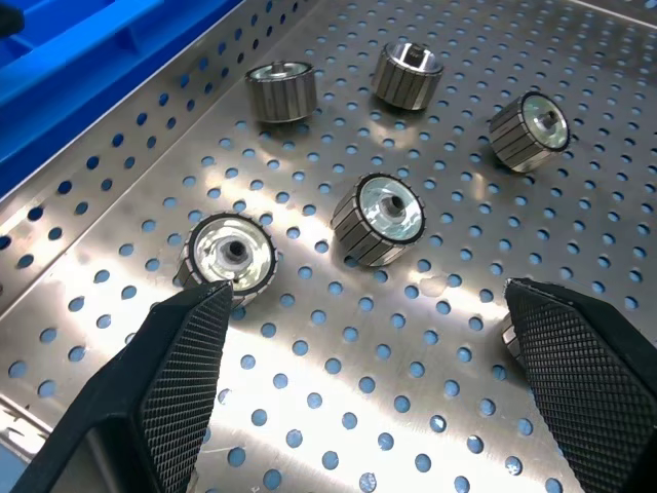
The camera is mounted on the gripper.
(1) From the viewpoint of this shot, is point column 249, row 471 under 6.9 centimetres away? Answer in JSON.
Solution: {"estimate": false}
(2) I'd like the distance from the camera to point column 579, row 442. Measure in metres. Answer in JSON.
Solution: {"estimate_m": 0.073}
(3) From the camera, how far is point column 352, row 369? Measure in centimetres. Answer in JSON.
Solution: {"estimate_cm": 17.0}
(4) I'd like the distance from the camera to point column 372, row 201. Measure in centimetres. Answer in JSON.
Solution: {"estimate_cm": 17.5}
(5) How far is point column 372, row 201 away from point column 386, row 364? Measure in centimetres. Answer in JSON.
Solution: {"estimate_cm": 7.0}
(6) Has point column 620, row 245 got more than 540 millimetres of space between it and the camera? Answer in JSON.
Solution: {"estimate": false}
